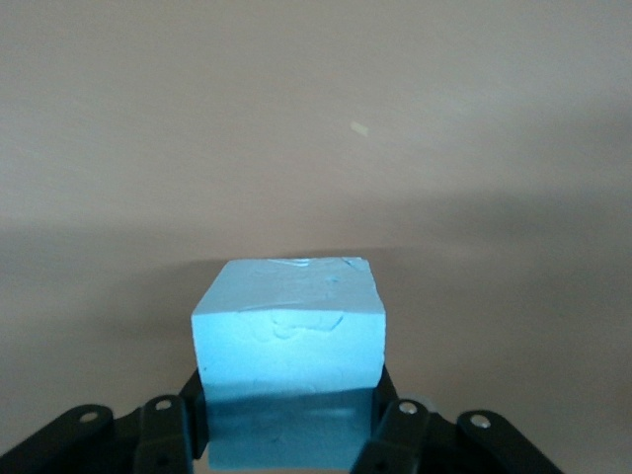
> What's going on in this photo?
A block is positioned between two black gripper fingers near the bottom of the view. Behind it is a plain, greyish-beige surface with soft shadows and a small pale mark. Nothing else stands out in the scene.
> What depth does the camera see the light blue block at (x=287, y=337) at? Answer in a sentence.
From the lens, the light blue block at (x=287, y=337) is about 125 mm away.
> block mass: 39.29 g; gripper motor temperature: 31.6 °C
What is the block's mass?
The block's mass is 39.29 g.
> Which of the point at (x=512, y=222) or the point at (x=73, y=17) is the shorter distance from the camera? Answer in a sentence.
Looking at the point at (x=512, y=222) and the point at (x=73, y=17), the camera sits closer to the point at (x=73, y=17).
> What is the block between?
The block is between the two black fingers of the gripper.
> Tell me the distance between the camera and the point at (x=251, y=57). Answer in a sentence.
Seen from the camera, the point at (x=251, y=57) lies at a depth of 204 mm.
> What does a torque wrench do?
It tightens a bolt or nut to a specific torque.
> I need to know if the point at (x=41, y=234) is closer than 100 mm to the camera.
No
